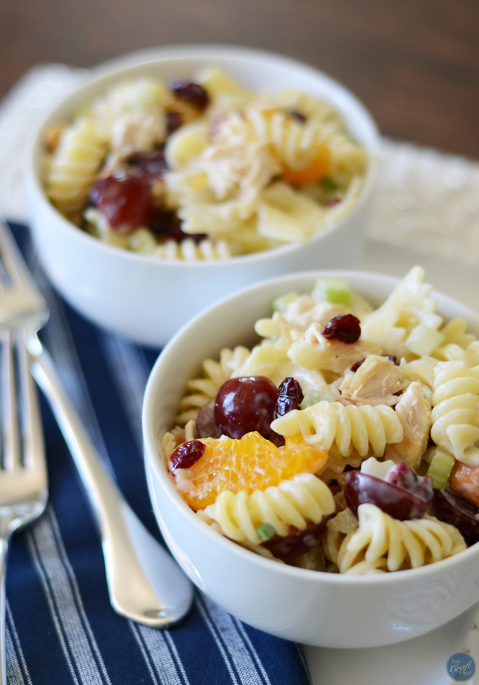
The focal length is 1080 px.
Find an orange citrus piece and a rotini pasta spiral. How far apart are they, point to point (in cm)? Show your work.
Orange citrus piece: pixel (245, 467), depth ≈ 29.1 cm
Rotini pasta spiral: pixel (271, 507), depth ≈ 27.9 cm
Gap in the image plane ≈ 1.1 cm
Depth gap = 29.1 − 27.9 = 1.2 cm
Straight-line distance = √(gap in the image plane² + depth gap²) = √(1.1² + 1.2²) = 1.6 cm
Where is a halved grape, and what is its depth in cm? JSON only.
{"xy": [385, 496], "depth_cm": 27.7}
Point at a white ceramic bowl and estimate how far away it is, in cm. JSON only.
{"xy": [184, 285], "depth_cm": 36.6}
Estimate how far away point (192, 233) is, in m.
0.380
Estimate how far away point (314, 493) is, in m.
0.281
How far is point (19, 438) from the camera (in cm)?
36.3
